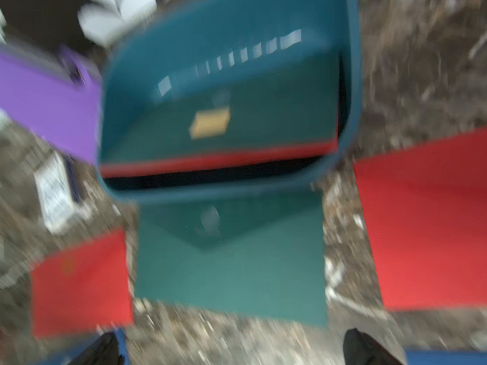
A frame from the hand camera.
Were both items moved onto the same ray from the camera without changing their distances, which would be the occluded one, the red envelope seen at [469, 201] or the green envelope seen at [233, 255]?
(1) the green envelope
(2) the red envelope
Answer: (1) the green envelope
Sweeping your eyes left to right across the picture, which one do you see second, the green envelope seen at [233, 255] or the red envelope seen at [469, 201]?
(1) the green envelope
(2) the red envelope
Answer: (2) the red envelope
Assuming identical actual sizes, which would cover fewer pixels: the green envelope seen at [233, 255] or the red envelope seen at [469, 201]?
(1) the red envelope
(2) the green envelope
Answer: (2) the green envelope
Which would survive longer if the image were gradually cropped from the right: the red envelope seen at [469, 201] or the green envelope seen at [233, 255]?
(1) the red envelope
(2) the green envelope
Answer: (2) the green envelope
